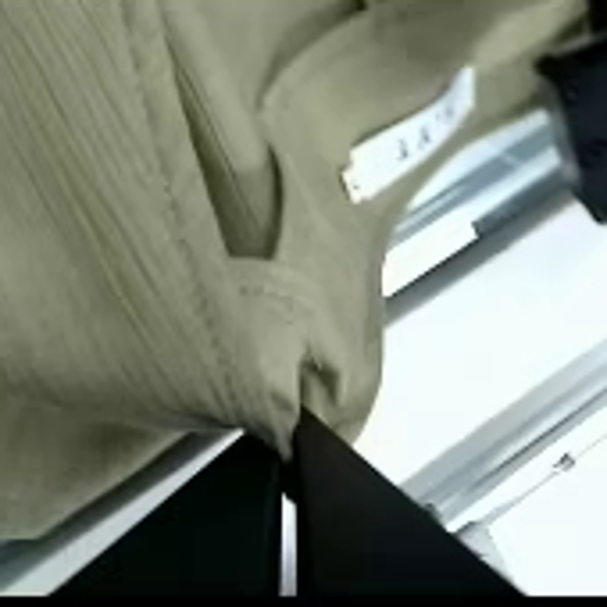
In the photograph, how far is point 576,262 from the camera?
12.76 inches

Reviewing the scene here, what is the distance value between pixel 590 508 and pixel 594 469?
0.65 inches

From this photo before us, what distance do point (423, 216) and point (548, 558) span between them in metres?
0.141

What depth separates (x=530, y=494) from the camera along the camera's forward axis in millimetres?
320

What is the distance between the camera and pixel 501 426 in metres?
0.326

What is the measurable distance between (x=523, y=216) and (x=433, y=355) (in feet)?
0.194

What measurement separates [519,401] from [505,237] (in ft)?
0.209

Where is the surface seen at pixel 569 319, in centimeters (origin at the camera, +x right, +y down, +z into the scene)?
(10.0, 0.6, 32.8)

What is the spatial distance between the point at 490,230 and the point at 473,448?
82mm

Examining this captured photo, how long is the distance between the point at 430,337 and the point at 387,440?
0.040 metres

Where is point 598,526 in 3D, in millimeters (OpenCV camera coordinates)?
(114, 86, 336)

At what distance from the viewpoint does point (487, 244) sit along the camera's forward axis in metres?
0.309

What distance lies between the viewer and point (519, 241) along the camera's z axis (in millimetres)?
313

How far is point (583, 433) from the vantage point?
325 mm

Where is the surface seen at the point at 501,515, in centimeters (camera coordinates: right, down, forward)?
(7.2, 7.8, 31.7)

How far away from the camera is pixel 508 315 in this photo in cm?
31.8

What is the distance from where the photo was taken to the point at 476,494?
31.4cm

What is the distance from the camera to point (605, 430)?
327mm
